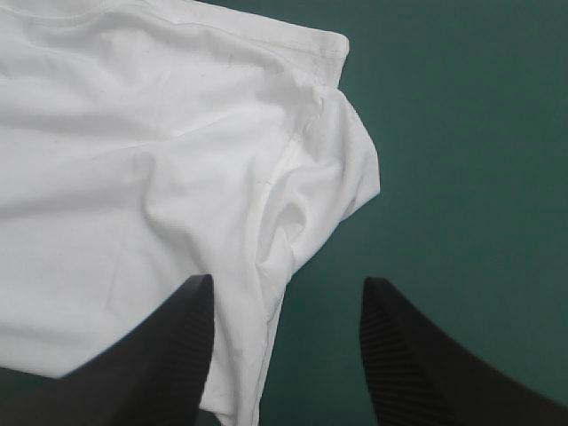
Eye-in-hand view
To bring the tool in line with the bunched sleeve near 342,169, nudge it right.
To be in line with the T-shirt near 134,160, the fingertips should slide 12 cm to the left.
To be level with the bunched sleeve near 342,169, the gripper must still advance 24 cm.
The remaining forward travel before the fingers are even with the T-shirt near 134,160 is 24 cm.
